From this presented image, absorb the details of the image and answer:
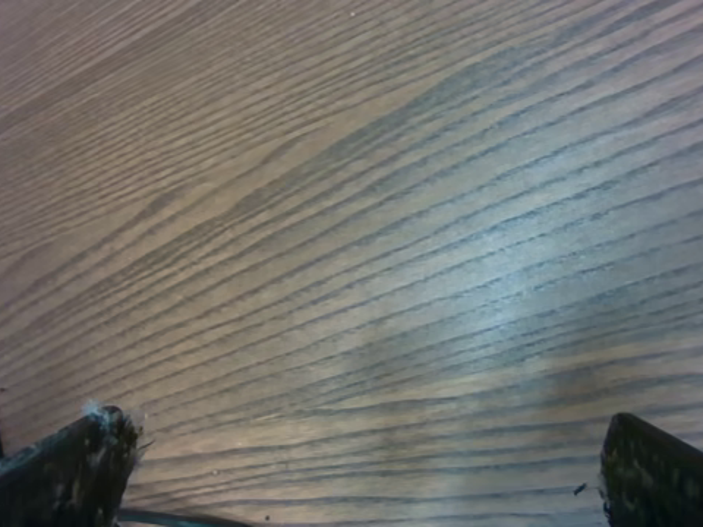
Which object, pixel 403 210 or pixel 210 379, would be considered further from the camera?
pixel 210 379

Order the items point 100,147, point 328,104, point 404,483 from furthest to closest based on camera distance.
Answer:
point 100,147
point 328,104
point 404,483

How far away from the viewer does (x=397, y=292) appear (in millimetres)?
193

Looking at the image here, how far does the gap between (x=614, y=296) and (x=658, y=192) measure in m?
0.039

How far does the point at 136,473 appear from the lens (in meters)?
0.235

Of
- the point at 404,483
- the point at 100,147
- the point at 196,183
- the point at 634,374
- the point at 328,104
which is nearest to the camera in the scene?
the point at 634,374

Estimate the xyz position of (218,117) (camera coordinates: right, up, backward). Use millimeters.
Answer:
(-66, 73, -239)

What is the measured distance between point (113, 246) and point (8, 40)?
0.570 feet

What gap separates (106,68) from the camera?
0.901 feet

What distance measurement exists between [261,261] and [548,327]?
0.413ft

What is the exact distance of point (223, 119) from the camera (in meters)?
0.238

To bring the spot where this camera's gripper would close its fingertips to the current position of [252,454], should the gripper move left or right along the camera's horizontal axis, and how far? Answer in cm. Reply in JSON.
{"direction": "left", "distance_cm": 4.8}

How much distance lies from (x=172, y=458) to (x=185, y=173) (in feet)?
0.455

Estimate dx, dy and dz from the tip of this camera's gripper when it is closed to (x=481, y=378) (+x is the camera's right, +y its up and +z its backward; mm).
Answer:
(44, -9, -82)

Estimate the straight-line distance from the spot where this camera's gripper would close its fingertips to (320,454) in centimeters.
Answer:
11.5

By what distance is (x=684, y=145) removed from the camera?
15.8 centimetres

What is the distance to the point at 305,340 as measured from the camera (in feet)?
0.679

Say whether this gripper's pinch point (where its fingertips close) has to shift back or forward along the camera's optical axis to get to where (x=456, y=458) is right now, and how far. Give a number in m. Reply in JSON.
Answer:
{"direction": "forward", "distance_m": 0.082}

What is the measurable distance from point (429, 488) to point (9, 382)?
0.802 ft

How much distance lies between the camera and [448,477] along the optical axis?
0.581 feet

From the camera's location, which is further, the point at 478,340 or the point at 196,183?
the point at 196,183

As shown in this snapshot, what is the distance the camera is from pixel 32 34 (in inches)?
11.95

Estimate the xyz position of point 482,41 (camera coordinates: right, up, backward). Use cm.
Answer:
(5.4, 9.1, -19.0)

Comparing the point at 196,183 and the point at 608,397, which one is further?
the point at 196,183

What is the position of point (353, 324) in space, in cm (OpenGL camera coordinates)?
(0.1, -2.5, -19.9)

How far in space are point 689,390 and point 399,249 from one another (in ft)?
0.369

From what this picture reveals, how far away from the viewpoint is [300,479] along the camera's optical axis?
0.659ft
